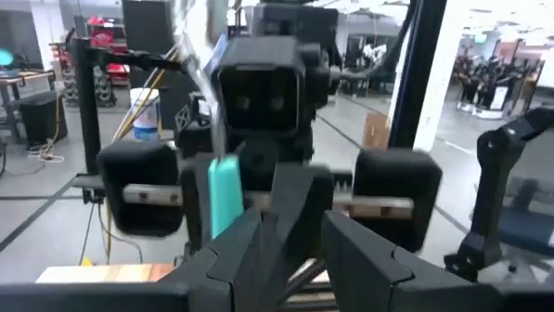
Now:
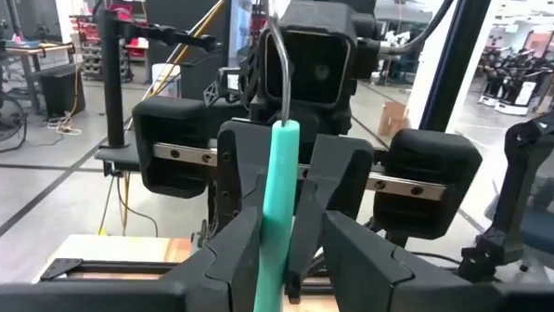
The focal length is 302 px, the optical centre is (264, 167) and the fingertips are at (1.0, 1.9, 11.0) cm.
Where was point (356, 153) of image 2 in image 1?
[316, 179]
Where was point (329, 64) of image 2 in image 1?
[283, 94]
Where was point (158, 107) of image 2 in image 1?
[120, 153]
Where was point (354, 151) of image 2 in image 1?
[314, 178]
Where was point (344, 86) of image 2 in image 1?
[301, 114]
